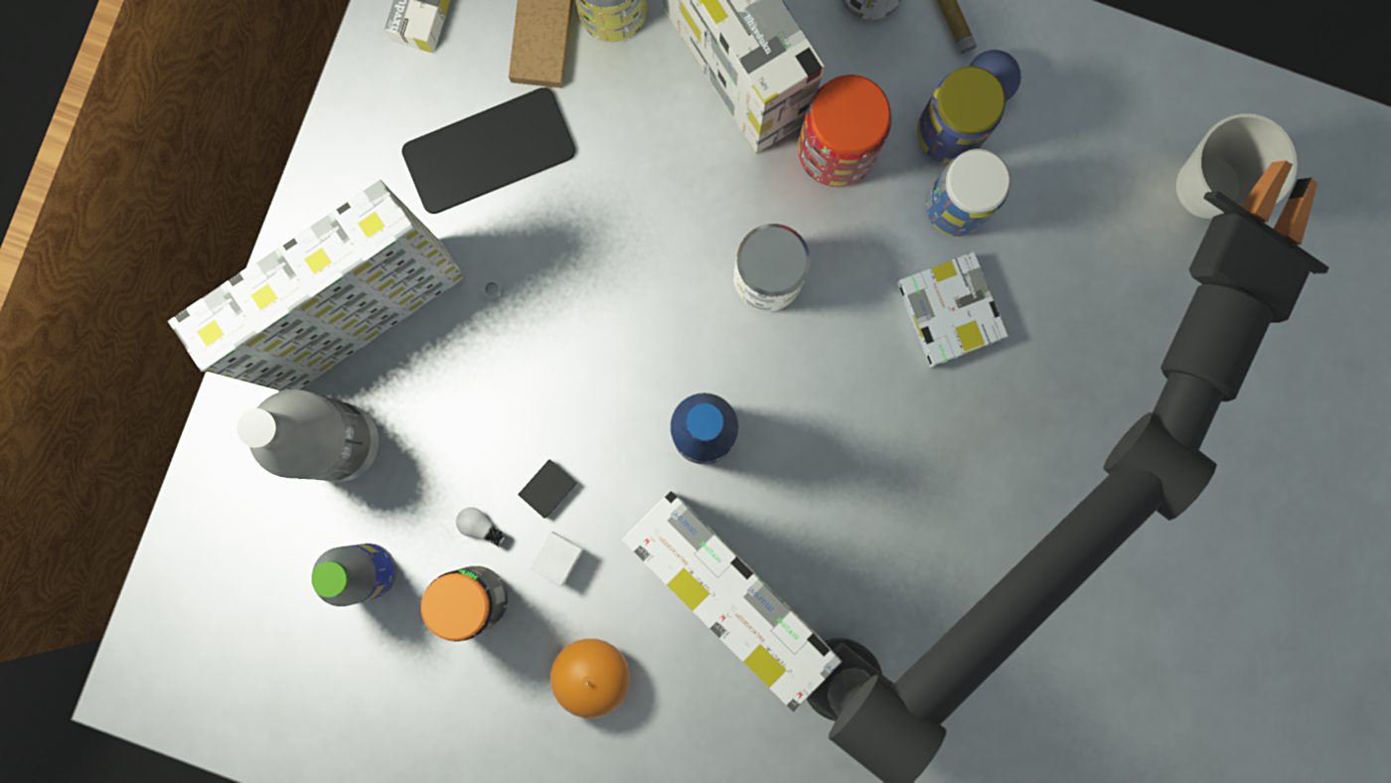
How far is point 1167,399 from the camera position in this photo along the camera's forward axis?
126.9cm

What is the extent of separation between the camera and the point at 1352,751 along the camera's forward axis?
61.66 inches

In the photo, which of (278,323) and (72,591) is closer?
(278,323)

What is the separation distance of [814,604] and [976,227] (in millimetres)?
387

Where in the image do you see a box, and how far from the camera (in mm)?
(732, 600), 1295 mm

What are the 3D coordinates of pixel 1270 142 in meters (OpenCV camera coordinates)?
(0.526, -0.228, 1.517)

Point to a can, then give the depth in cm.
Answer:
(771,266), 147.4 cm

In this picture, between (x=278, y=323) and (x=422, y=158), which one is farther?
(x=422, y=158)

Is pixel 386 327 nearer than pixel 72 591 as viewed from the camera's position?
Yes

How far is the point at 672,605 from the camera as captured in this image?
5.168 ft

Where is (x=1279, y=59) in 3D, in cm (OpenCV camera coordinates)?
(86.1, -49.0, 244.4)

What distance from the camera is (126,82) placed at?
1.527 meters

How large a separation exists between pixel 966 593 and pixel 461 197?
61.4cm

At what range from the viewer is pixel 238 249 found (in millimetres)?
2010

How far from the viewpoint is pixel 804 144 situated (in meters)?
1.530

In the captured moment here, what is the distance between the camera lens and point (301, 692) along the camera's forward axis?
157.0 centimetres

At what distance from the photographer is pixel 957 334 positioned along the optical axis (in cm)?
156.6

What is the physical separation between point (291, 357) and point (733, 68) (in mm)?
460

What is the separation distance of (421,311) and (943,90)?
53.3 centimetres
